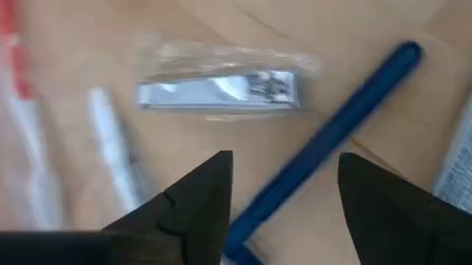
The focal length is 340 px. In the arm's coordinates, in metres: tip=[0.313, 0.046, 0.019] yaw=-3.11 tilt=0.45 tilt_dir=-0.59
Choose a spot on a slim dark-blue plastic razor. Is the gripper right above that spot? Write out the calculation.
Slim dark-blue plastic razor: at (332, 143)
Going straight down, the gripper lands at: (310, 148)
Gap right in the picture ≈ 0.009 m
Gap up in the picture ≈ 0.003 m
Picture right, in the arm's axes = (cos(yaw), sin(yaw)) = (cos(-3.11), sin(-3.11)) = (-1.000, -0.032)
Picture up, in the arm's axes = (-sin(yaw), cos(yaw)) = (0.032, -1.000)
Move = gap right * picture right + gap up * picture up = 0.009 * (-1.000, -0.032) + 0.003 * (0.032, -1.000) = (-0.009, -0.003) m
Target = tip + move = (0.313, 0.046) + (-0.009, -0.003) = (0.304, 0.043) m
Length of the move = sqrt((-0.009)^2 + (-0.003)^2) = 0.009 m
Lined up (within 0.02 m)? 0.009 < 0.02, so yes
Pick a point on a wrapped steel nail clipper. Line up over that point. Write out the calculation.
Wrapped steel nail clipper: at (221, 87)
Going straight down, the gripper lands at: (310, 148)
Gap right in the picture ≈ -0.038 m
Gap up in the picture ≈ 0.022 m
Picture right, in the arm's axes = (cos(yaw), sin(yaw)) = (cos(-3.11), sin(-3.11)) = (-1.000, -0.032)
Picture up, in the arm's axes = (-sin(yaw), cos(yaw)) = (0.032, -1.000)
Move = gap right * picture right + gap up * picture up = -0.038 * (-1.000, -0.032) + 0.022 * (0.032, -1.000) = (0.039, -0.021) m
Target = tip + move = (0.313, 0.046) + (0.039, -0.021) = (0.352, 0.025) m
Length of the move = sqrt(0.039^2 + (-0.021)^2) = 0.044 m
Lined up before the move (within 0.02 m)? 0.044 >= 0.02, so no
